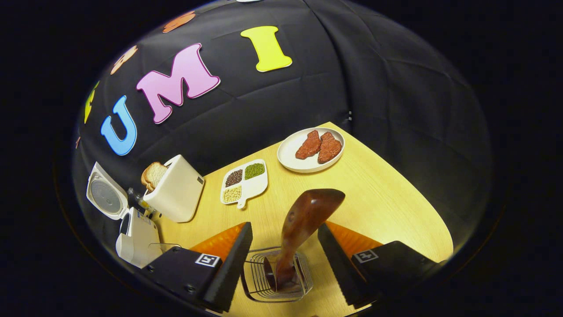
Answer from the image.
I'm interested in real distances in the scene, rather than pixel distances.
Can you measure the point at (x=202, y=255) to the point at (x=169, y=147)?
Around 0.636 metres.

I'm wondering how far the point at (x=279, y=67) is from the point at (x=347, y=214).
Around 0.629 metres.

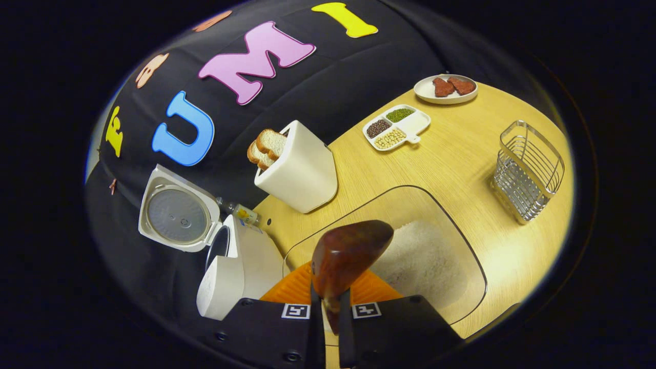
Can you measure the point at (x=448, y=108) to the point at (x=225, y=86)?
Around 0.676 metres.

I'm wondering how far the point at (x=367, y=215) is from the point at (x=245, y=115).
Around 0.527 metres.

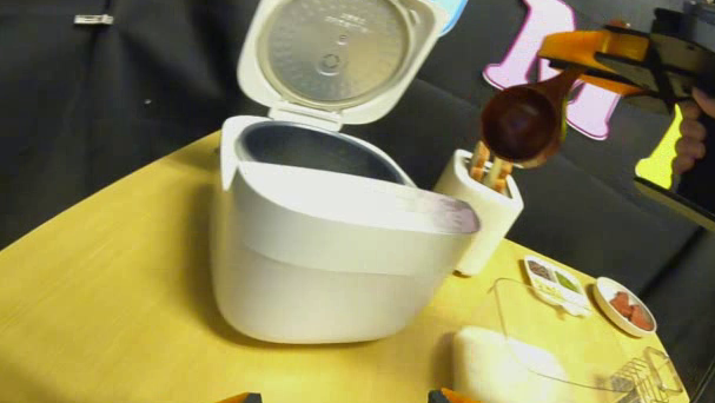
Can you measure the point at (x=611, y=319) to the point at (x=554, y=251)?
Around 0.305 metres.

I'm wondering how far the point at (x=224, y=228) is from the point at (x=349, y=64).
Around 0.327 metres.

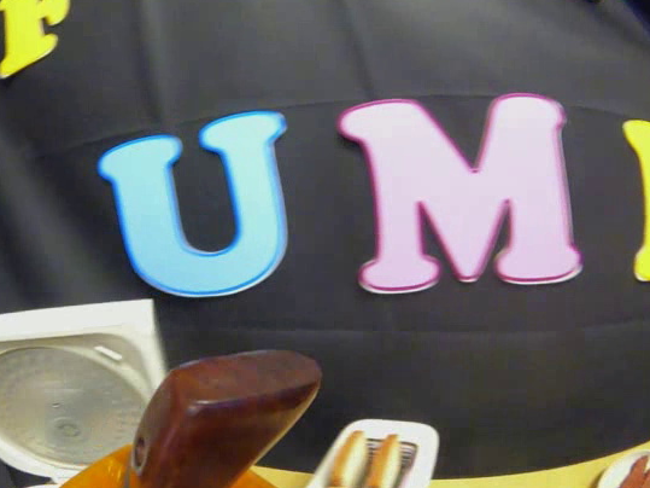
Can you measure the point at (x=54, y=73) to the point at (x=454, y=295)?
Around 0.852 metres.

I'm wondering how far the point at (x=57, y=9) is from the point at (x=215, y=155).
Around 0.543 metres.

